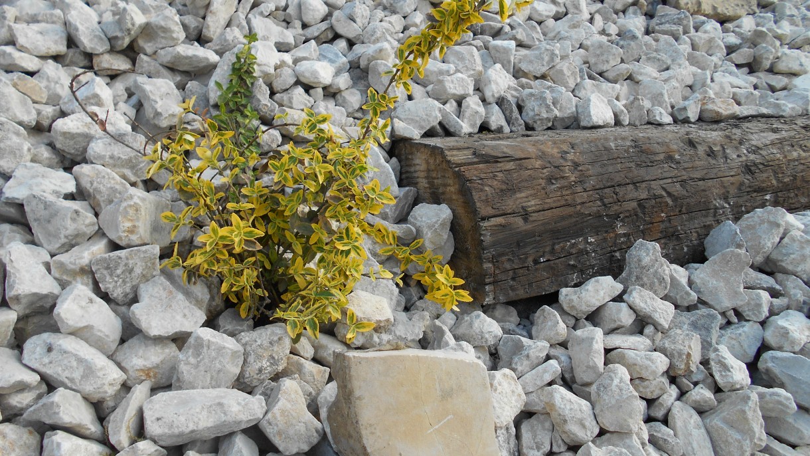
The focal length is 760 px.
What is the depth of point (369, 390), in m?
0.84
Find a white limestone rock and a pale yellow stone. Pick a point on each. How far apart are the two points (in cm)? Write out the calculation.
White limestone rock: pixel (198, 414), depth ~ 84.2 cm
Pale yellow stone: pixel (411, 404), depth ~ 85.2 cm
Difference in the image plane ~ 23.7 cm
Depth difference = 85.2 - 84.2 = 1.0 cm
Total distance = sqrt(difference in the image plane**2 + depth difference**2) = sqrt(23.7**2 + 1.0**2) = 23.7 cm
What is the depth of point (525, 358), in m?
1.07
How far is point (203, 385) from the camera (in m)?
0.91
